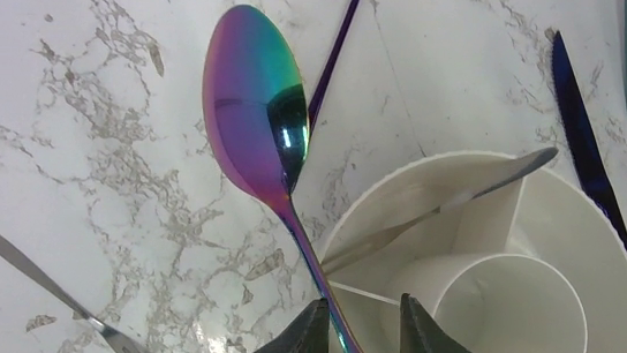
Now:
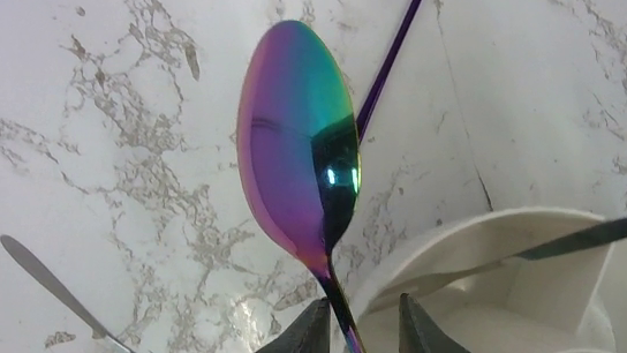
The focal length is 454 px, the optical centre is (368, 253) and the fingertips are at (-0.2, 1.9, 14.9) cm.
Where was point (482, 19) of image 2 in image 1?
[413, 15]
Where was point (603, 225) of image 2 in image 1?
[519, 165]
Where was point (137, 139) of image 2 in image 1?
[108, 131]
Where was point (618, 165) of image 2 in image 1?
[540, 135]
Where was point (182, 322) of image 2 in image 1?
[159, 297]
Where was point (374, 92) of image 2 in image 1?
[323, 82]
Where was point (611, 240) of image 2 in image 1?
[523, 175]
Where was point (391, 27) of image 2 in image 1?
[334, 24]
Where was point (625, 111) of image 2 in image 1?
[541, 89]
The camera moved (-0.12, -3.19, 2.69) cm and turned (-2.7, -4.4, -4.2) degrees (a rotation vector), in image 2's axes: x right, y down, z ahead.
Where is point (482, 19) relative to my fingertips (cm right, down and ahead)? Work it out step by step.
Same point in image 1: (413, 15)
Lens distortion: small
Corrected for the turn = (413, 15) rotated by (2.7, 4.4, 4.2) degrees = (469, -11)
Disparity in y = -11 − 19 = -30 px
Pixels from centre = -11 − 253 = -264 px
Depth = (focal length × move down − pixels from centre × move ahead) ÷ disparity = (454 × (-3.19) − (-264) × 2.69) ÷ (-30) = (-1448.26 − (-710.16)) ÷ (-30) = -738.1 ÷ (-30) = 24.6 cm
Right of the camera ≈ 6.2 cm
Down from the camera ≈ -12.8 cm
From the fingertips = (right, down, depth) − fingertips = (6.2, -12.8, 24.6) − (-0.2, 1.9, 14.9) = (6.4, -14.7, 9.7) cm
Is that point where the fingertips would close? no
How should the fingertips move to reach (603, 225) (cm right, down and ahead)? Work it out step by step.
Same point in image 1: (519, 165)
Lens distortion: small
Corrected for the turn = (519, 165) rotated by (2.7, 4.4, 4.2) degrees = (568, 153)
Disparity in y = 153 − 225 = -72 px
Pixels from centre = 153 − 253 = -100 px
Depth = (focal length × move down − pixels from centre × move ahead) ÷ disparity = (454 × (-3.19) − (-100) × 2.69) ÷ (-72) = (-1448.26 − (-269)) ÷ (-72) = -1179.26 ÷ (-72) = 16.4 cm
Right of the camera = (x − centre x) × depth ÷ focal length = (603 − 368) × 16.4 ÷ 454 = 8.5 cm
Down from the camera = (y − centre y) × depth ÷ focal length = (225 − 253) × 16.4 ÷ 454 = -1.0 cm
From the fingertips = (right, down, depth) − fingertips = (8.5, -1.0, 16.4) − (-0.2, 1.9, 14.9) = (8.7, -2.9, 1.5) cm
Is that point where the fingertips would close? no
